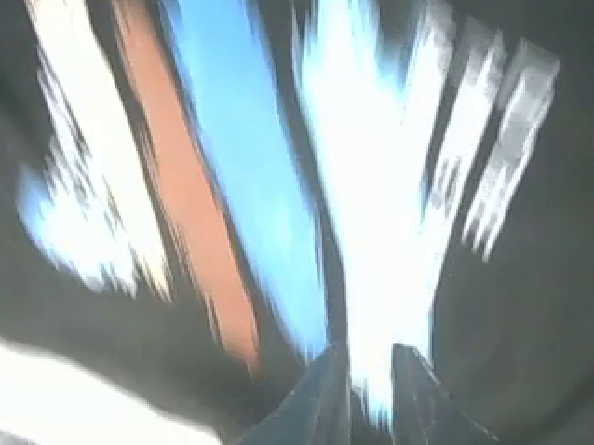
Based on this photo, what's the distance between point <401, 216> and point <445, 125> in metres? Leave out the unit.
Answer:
0.039
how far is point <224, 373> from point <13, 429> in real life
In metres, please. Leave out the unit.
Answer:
0.350
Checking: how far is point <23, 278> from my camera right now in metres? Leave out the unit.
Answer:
0.464
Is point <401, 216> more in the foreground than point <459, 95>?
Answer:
no
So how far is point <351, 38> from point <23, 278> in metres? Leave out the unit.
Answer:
0.315
